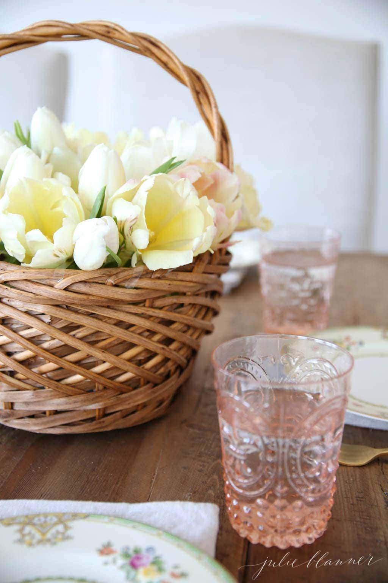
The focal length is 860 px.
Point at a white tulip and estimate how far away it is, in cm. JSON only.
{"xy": [100, 175], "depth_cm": 59.4}
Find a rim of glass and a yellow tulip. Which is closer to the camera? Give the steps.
Rim of glass: at (282, 384), depth ≈ 49.4 cm
Yellow tulip: at (166, 220), depth ≈ 60.4 cm
Depths: 49.4 < 60.4
Closer to the camera: rim of glass
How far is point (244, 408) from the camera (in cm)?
50.8
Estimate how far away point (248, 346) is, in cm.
56.4
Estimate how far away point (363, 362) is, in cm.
73.8
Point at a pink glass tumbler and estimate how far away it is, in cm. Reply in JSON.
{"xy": [280, 434], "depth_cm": 50.2}
